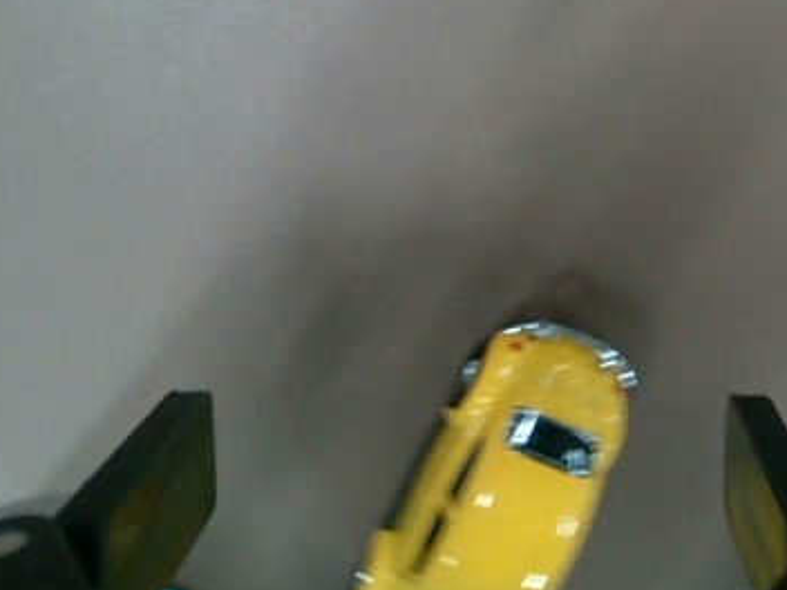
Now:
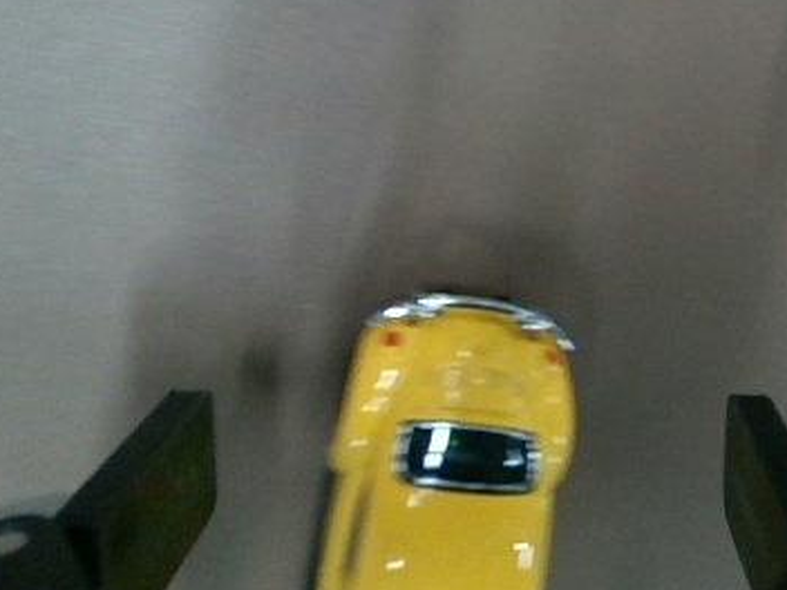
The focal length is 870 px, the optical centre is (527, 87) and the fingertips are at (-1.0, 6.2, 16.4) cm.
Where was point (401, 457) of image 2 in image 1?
[507, 428]
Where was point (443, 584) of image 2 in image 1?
[517, 527]
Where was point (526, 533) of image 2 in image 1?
[578, 505]
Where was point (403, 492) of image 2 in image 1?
[503, 453]
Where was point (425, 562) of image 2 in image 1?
[508, 506]
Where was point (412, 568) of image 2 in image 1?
[496, 509]
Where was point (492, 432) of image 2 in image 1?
[568, 430]
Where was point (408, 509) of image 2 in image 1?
[504, 465]
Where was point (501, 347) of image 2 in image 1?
[585, 370]
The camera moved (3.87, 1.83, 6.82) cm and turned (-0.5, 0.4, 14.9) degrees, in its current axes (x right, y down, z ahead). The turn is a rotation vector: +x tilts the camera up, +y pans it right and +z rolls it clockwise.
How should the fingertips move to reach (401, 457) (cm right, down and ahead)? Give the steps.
In image 1: (507, 428)
Lens distortion: small
Without the rotation = (507, 428) rotated by (0.5, -0.4, -14.9) degrees = (588, 414)
Parallax in x = 588 - 401 = 187 px
Pixels from centre = 588 - 527 = 61 px
Depth = (focal length * move right - pixels from centre * move ahead) / parallax = (870 * 3.87 - 61 * 6.82) / 187 = (3366.9 - 416.02) / 187 = 2950.88 / 187 = 15.8 cm
Right of the camera = (x - centre x) * depth / focal length = (401 - 527) * 15.8 / 870 = -2.3 cm
Down from the camera = (y - centre y) * depth / focal length = (457 - 87) * 15.8 / 870 = 6.7 cm
Offset = (right, down, depth) - fingertips = (-2.3, 6.7, 15.8) - (-1.0, 6.2, 16.4) = (-1.3, 0.5, -0.6) cm
Between the fingers? yes
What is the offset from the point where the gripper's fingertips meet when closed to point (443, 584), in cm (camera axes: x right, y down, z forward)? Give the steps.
In image 1: (517, 527)
Lens distortion: small
Without the rotation = (517, 527) rotated by (0.5, -0.4, -14.9) degrees = (623, 506)
Parallax in x = 623 - 443 = 180 px
Pixels from centre = 623 - 527 = 96 px
Depth = (focal length * move right - pixels from centre * move ahead) / parallax = (870 * 3.87 - 96 * 6.82) / 180 = (3366.9 - 654.72) / 180 = 2712.18 / 180 = 15.1 cm
Right of the camera = (x - centre x) * depth / focal length = (443 - 527) * 15.1 / 870 = -1.5 cm
Down from the camera = (y - centre y) * depth / focal length = (584 - 87) * 15.1 / 870 = 8.6 cm
Offset = (right, down, depth) - fingertips = (-1.5, 8.6, 15.1) - (-1.0, 6.2, 16.4) = (-0.5, 2.4, -1.3) cm
Between the fingers? no
